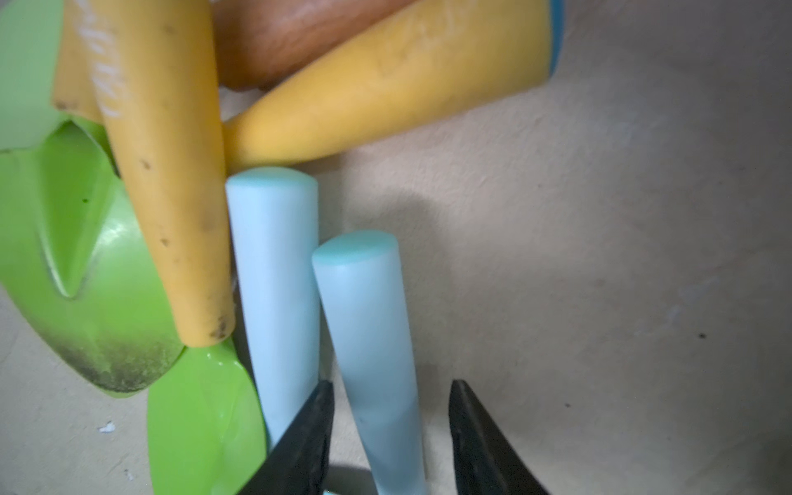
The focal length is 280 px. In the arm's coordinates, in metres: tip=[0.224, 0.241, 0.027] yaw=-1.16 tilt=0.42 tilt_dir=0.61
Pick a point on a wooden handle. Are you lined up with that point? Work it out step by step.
Wooden handle: at (273, 36)
Where the gripper would land: (393, 404)
Offset right in the image ≈ -0.033 m
Offset up in the image ≈ 0.105 m
Image right, in the arm's axes = (cos(yaw), sin(yaw)) = (cos(-1.16), sin(-1.16)) = (0.399, -0.917)
Image up, in the arm's axes = (-sin(yaw), cos(yaw)) = (0.917, 0.399)
Move = offset right × image right + offset up × image up = -0.033 × (0.399, -0.917) + 0.105 × (0.917, 0.399) = (0.083, 0.072) m
Target = tip + move = (0.224, 0.241) + (0.083, 0.072) = (0.307, 0.313) m
Distance to move = √(0.083² + 0.072²) = 0.110 m
Lined up (within 0.02 m)? 0.110 ≥ 0.02, so no
